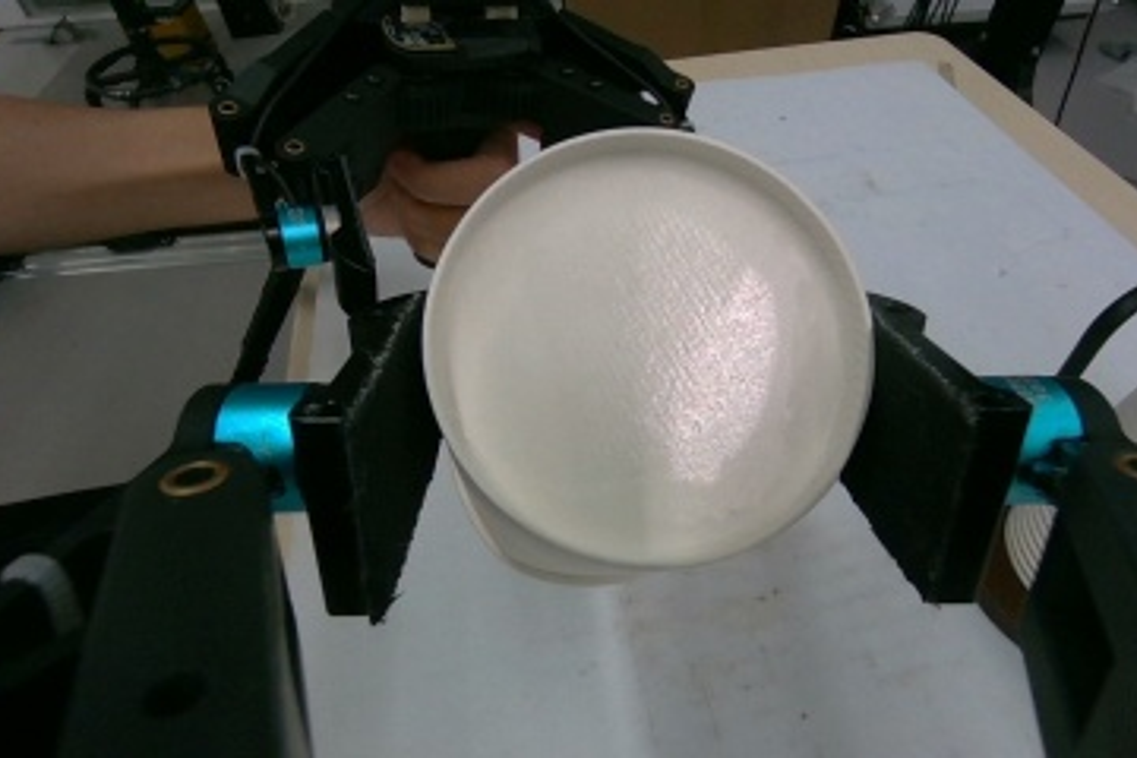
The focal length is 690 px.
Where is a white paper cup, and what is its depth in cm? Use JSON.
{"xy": [652, 323], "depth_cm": 9.9}
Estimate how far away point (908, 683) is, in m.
0.26
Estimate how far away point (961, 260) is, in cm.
42.2
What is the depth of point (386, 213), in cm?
27.8
